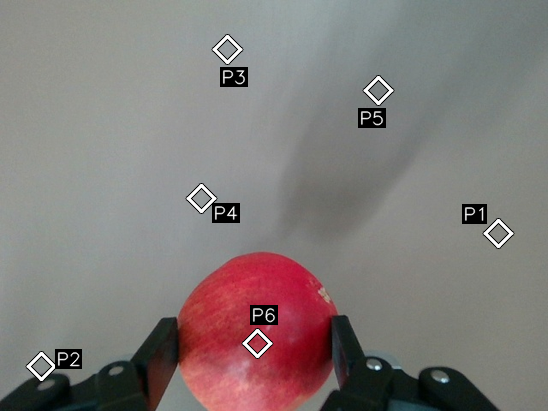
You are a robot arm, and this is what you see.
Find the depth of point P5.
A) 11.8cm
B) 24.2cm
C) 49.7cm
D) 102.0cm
B)
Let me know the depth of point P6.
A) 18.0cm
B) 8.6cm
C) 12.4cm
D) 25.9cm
C)
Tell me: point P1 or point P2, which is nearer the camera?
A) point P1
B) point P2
A)
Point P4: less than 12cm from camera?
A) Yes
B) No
B)
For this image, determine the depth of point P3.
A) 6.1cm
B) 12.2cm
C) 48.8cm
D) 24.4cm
D)
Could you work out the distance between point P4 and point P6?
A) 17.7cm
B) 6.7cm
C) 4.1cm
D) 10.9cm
A)
